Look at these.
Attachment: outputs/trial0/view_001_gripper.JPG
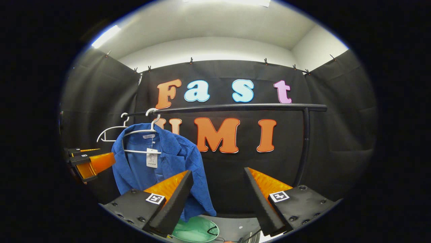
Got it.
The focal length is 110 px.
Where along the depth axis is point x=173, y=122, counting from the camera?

Close to 93.1cm.

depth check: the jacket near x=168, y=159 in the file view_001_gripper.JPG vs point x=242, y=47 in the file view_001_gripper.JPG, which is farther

I'd go with point x=242, y=47 in the file view_001_gripper.JPG.

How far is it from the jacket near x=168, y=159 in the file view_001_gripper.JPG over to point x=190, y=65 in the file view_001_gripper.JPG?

Just about 112.5cm.

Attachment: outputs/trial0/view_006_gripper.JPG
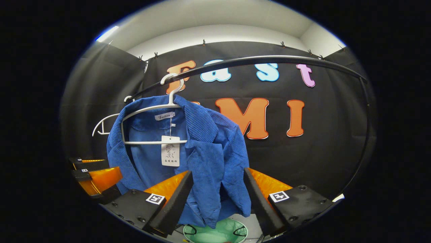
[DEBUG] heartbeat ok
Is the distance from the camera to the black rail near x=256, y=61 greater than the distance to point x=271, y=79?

No

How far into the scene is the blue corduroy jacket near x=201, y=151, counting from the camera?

24.8cm from the camera.

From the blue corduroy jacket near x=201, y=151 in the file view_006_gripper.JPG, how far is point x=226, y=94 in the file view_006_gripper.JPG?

roughly 60.7cm

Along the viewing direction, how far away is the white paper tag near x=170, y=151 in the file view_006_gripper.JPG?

About 26.4cm from the camera.

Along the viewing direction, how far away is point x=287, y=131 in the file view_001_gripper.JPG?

Maybe 82.3cm.

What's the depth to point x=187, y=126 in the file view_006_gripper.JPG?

Depth: 24.9cm.

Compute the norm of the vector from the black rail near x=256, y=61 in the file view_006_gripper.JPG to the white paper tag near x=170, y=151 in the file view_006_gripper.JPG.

About 30.9cm apart.

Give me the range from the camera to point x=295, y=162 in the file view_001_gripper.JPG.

Roughly 77.2cm from the viewpoint.

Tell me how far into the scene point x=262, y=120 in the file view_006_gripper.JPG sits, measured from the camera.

Around 70.1cm.

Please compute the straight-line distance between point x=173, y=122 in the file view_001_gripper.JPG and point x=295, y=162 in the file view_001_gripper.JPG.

Roughly 125.4cm.

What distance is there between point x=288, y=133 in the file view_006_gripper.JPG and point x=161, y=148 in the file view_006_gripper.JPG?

It's about 78.8cm.

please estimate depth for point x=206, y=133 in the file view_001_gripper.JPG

Maybe 88.5cm.

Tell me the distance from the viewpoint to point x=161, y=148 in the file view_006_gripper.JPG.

26.1cm.

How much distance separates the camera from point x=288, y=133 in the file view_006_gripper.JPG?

Approximately 66.2cm.

